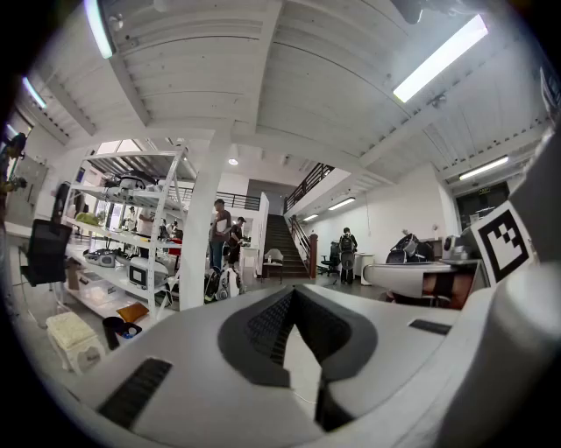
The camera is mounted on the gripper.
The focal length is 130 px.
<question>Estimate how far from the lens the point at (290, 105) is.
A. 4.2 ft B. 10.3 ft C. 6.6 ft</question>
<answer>A. 4.2 ft</answer>
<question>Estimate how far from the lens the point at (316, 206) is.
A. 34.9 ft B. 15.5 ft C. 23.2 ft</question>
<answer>B. 15.5 ft</answer>
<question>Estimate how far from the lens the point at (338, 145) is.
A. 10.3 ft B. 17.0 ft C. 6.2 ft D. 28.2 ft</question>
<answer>C. 6.2 ft</answer>
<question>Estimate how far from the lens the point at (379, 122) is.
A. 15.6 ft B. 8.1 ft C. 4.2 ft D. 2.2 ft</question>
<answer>C. 4.2 ft</answer>
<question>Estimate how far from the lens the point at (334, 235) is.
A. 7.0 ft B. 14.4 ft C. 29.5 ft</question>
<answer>B. 14.4 ft</answer>
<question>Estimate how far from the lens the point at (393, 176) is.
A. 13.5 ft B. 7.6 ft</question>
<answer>B. 7.6 ft</answer>
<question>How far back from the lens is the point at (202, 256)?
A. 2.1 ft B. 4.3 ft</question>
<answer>B. 4.3 ft</answer>
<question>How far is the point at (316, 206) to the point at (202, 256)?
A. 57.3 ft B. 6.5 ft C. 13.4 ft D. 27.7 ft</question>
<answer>C. 13.4 ft</answer>
